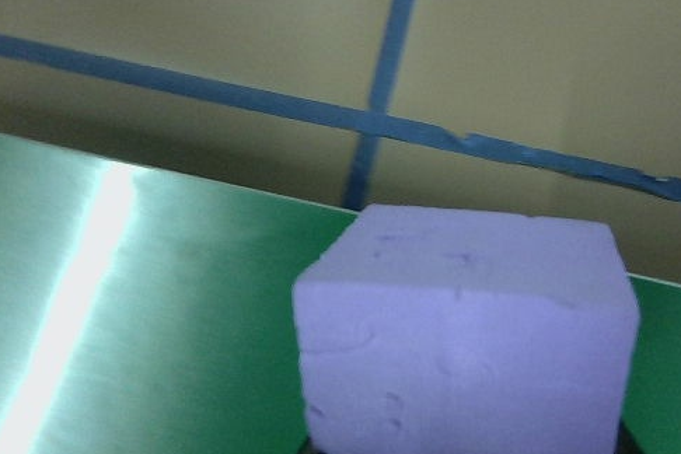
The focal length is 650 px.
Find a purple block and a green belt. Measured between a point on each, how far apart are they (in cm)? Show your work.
Purple block: at (467, 379), depth ≈ 11.3 cm
Green belt: at (131, 335), depth ≈ 21.9 cm
Difference across the image ≈ 10.6 cm
Depth difference = 21.9 − 11.3 = 10.6 cm
Straight-line distance = √(difference across the image² + depth difference²) = √(10.6² + 10.6²) = 15.0 cm
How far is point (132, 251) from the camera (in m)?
0.22
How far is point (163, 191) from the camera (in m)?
0.22
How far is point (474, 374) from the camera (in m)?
0.11
